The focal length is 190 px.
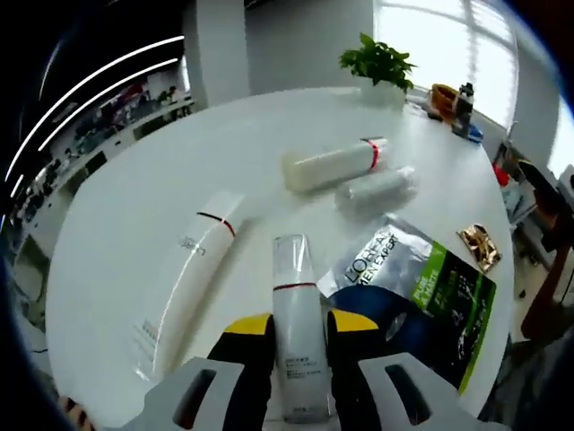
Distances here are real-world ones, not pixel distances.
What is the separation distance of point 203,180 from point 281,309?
0.23 m

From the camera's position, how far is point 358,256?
15.1cm

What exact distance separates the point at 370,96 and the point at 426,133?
39.3 cm

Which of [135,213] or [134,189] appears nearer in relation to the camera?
[135,213]

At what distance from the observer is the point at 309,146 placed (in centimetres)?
30.3

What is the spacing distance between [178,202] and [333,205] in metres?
0.20

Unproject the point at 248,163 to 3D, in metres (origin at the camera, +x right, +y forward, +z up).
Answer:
(-0.071, 0.271, 0.094)

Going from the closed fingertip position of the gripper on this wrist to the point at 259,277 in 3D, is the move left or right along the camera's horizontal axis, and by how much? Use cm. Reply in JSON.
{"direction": "left", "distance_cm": 2.6}

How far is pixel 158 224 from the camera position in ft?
0.62

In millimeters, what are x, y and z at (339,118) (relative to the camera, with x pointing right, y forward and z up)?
(117, 443, 290)

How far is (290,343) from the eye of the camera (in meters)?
0.09

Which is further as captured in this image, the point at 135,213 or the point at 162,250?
the point at 135,213

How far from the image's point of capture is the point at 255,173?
0.25m

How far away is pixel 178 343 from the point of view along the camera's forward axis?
0.330ft

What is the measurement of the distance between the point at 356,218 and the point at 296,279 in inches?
4.07

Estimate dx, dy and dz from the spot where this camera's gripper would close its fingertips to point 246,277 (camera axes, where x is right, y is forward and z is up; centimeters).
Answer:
(-3.7, 2.1, 0.9)

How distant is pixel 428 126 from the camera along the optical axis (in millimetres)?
499

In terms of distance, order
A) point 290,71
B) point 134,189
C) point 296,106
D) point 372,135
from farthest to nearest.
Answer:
point 290,71 → point 296,106 → point 372,135 → point 134,189

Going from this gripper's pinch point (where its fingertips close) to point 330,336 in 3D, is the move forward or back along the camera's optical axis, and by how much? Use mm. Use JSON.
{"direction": "back", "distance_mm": 40}

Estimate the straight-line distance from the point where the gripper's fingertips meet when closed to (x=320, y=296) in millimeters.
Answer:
22

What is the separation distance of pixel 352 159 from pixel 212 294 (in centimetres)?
20.6

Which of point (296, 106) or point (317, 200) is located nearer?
point (317, 200)

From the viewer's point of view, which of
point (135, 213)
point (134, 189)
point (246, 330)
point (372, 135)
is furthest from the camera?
point (372, 135)

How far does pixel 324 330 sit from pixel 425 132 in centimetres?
61.0

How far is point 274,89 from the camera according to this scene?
8.083 ft

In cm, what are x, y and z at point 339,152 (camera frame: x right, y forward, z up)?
(5.1, 20.6, 8.6)

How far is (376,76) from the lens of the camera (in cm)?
58.8
